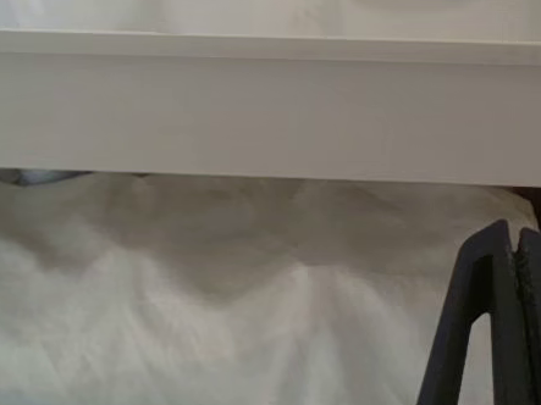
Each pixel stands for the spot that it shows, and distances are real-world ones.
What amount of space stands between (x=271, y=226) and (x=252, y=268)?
6.9 centimetres

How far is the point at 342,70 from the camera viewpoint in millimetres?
514

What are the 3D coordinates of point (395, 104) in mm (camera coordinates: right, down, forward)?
(82, -64, 518)

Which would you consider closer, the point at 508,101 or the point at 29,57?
the point at 508,101

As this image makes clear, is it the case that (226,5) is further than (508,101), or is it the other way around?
(226,5)

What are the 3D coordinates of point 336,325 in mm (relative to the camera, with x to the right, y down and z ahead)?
(64, 116, 760)

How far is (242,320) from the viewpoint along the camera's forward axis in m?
0.786

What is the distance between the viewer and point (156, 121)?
57.3 cm

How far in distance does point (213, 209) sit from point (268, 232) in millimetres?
71

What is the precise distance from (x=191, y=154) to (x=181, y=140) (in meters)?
0.011

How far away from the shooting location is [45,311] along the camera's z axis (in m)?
0.867

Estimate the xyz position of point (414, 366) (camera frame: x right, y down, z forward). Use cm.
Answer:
(13.6, 15.4, 73.5)

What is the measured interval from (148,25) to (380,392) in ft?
1.340

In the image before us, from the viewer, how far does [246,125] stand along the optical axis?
0.556 metres

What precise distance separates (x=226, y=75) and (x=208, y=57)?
0.59 inches

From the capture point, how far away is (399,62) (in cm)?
50.0

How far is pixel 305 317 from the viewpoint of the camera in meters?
0.765

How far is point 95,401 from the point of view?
0.870 meters

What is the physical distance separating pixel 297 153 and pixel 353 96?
0.061m

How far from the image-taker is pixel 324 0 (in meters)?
0.562
